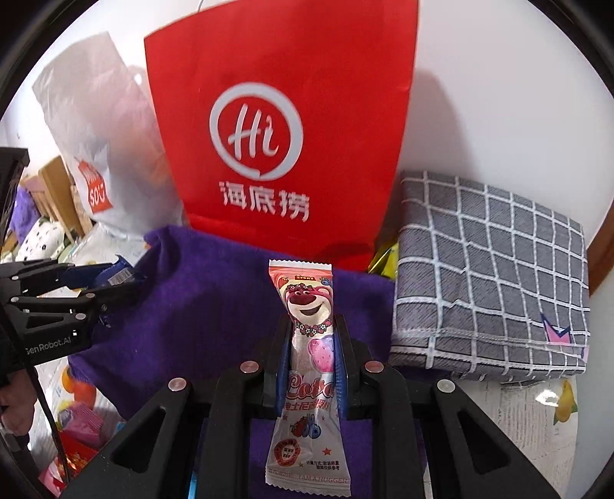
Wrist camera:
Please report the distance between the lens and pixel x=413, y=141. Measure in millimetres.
245 millimetres
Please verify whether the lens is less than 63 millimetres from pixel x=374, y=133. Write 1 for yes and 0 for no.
0
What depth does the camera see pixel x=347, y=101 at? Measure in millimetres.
128 millimetres
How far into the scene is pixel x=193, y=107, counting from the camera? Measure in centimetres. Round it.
15 centimetres
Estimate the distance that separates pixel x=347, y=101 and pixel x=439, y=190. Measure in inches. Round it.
7 inches
